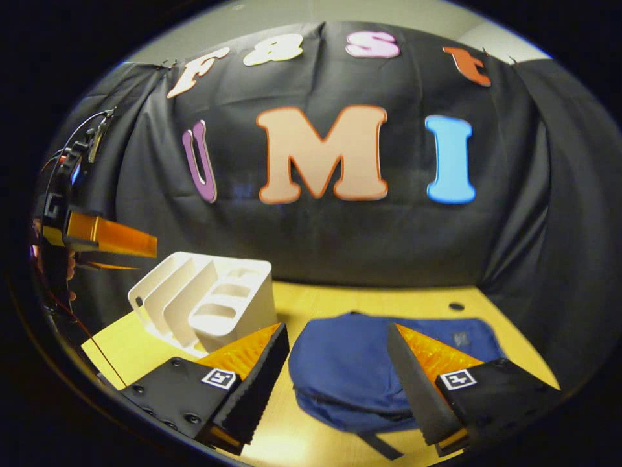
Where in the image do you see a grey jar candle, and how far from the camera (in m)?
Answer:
Can't see any grey jar candle.
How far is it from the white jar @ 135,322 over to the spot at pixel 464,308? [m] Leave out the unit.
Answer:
No white jar in view.
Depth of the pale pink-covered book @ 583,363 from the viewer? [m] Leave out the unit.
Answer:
Can't see any pale pink-covered book.
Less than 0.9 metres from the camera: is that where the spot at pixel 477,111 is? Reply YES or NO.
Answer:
YES.
